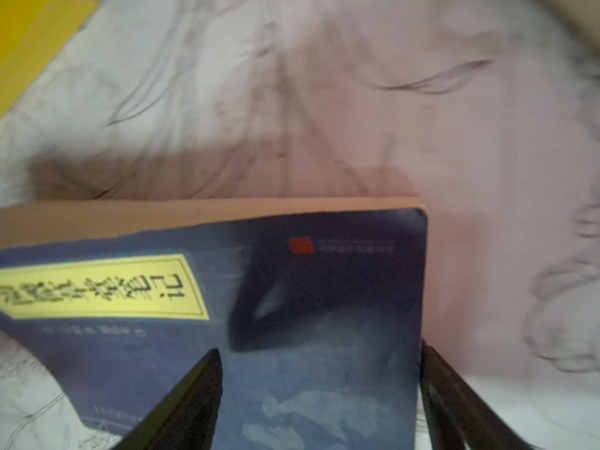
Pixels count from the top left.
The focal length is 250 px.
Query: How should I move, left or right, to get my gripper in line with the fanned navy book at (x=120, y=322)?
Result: Left
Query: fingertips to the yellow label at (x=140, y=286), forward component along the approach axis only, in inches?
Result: 0.4 in
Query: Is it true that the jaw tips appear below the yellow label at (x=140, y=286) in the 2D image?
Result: Yes
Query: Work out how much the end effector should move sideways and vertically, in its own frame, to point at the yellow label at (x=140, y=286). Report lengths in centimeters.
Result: Left 6.2 cm, then up 2.7 cm
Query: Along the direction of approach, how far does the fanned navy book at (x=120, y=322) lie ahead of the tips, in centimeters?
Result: 1.3 cm
